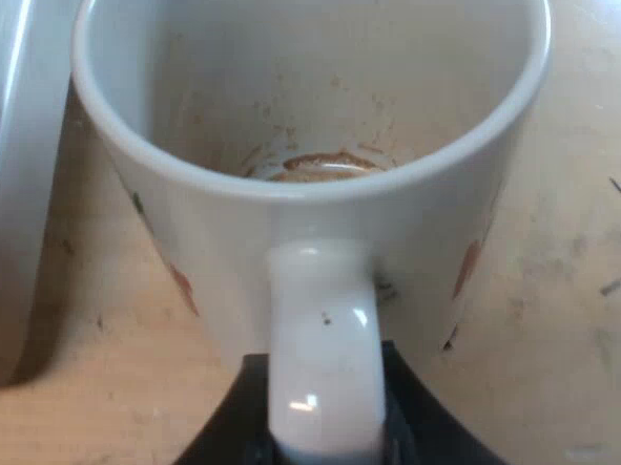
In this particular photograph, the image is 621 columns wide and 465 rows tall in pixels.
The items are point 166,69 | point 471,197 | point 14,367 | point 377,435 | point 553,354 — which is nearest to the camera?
point 377,435

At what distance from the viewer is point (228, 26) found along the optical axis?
14.6cm

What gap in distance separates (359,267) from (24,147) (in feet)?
0.37

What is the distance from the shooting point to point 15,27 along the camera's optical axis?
0.577 ft

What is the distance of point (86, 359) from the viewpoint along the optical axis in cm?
19.3

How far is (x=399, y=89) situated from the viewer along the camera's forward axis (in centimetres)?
16.2

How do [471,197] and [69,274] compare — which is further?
[69,274]

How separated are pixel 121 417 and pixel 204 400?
0.079ft

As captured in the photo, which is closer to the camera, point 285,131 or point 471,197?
point 471,197

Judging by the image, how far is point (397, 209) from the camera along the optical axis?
0.325 feet

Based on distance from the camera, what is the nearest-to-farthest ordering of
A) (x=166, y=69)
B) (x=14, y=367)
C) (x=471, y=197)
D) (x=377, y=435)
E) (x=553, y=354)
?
(x=377, y=435), (x=471, y=197), (x=166, y=69), (x=14, y=367), (x=553, y=354)

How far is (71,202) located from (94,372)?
58 millimetres

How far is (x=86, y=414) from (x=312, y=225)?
12.4 cm

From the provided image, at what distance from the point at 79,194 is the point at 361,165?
97 mm

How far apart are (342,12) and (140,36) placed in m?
0.05

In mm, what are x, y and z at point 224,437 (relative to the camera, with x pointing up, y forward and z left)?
(-25, 78, 10)

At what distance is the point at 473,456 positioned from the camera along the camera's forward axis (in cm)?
7.4

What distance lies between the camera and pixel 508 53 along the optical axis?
12.5cm

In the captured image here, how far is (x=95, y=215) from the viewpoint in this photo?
21.2 cm

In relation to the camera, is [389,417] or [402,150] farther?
[402,150]

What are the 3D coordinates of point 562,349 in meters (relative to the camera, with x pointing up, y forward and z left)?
(-0.036, 0.196, -0.077)

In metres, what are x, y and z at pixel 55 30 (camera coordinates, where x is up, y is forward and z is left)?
(0.059, 0.190, 0.074)

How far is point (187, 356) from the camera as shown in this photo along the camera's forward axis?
7.62 inches
